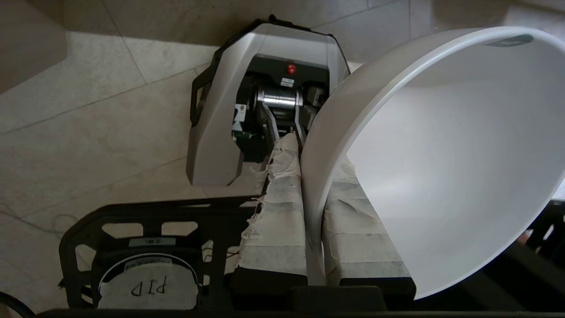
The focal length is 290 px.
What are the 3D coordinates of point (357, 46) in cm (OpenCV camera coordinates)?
(30.2, -47.9, 117.0)

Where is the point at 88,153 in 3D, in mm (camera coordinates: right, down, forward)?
(-762, -42, 1119)

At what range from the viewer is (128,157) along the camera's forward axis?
116.8cm

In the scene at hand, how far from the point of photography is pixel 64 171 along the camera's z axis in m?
1.13

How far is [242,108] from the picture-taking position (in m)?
0.97

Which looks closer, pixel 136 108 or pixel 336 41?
pixel 336 41

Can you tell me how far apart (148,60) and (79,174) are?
0.56 m

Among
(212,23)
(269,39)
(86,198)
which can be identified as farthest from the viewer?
(86,198)

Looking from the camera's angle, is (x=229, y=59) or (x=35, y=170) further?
(x=35, y=170)

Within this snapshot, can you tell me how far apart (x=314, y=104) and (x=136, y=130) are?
697 millimetres

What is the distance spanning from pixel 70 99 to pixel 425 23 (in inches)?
55.44

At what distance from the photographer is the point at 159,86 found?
1060 millimetres

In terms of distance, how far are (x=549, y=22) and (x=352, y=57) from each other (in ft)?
3.33

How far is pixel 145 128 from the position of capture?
44.29 inches

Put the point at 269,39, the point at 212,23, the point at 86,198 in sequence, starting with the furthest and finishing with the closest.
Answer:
the point at 86,198, the point at 212,23, the point at 269,39

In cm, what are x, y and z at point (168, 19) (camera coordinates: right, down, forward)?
(-38.4, -48.5, 96.0)

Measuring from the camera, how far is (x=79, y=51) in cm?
94.2

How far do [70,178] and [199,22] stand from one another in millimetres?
808

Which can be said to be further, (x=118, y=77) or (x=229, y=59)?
(x=118, y=77)

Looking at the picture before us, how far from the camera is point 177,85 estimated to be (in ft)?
3.52

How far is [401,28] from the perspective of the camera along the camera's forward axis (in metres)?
1.18

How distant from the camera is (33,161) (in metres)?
1.08

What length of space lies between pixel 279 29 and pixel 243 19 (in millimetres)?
258
